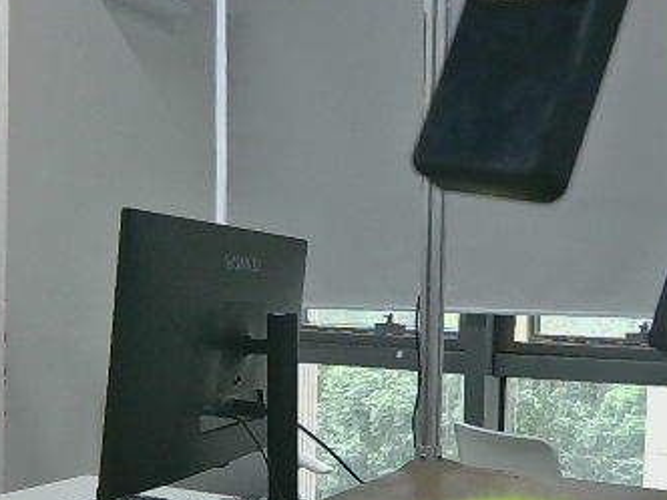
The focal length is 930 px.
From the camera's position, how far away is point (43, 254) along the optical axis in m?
2.38

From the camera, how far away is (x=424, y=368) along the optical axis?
1396mm

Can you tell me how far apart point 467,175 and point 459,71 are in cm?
1.4

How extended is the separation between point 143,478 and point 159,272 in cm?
23.3

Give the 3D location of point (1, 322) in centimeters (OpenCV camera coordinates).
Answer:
(-79.1, 17.5, 227.7)

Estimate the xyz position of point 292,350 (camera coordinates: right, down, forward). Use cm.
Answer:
(-5.3, 13.0, 120.6)

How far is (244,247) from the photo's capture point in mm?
1256

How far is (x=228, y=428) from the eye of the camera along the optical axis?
4.047ft

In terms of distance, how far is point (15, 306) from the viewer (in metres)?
2.30

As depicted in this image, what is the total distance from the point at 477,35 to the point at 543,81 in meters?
0.01

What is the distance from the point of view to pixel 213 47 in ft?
9.89

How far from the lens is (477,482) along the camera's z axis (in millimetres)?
1243

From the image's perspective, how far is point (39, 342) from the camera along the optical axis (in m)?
2.37

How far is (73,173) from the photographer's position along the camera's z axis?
2.47m

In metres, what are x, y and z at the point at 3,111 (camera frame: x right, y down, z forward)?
(-0.773, -0.321, 2.287)
